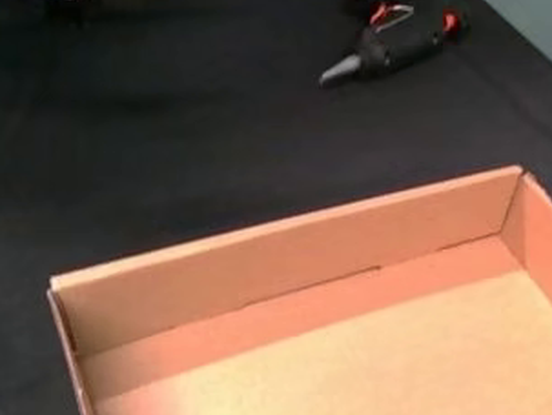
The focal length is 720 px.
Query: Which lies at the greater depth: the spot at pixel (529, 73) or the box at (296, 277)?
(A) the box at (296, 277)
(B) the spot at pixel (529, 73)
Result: (B) the spot at pixel (529, 73)
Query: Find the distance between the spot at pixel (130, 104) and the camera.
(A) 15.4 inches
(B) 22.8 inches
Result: (A) 15.4 inches
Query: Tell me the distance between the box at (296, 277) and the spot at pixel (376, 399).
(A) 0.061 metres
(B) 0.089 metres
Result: (A) 0.061 metres
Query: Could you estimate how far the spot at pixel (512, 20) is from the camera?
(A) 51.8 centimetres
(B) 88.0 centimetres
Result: (B) 88.0 centimetres
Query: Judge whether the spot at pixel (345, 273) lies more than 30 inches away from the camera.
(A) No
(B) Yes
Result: (A) No
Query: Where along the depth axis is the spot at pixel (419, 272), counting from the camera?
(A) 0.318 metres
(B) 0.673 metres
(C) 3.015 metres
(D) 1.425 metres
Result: (A) 0.318 metres
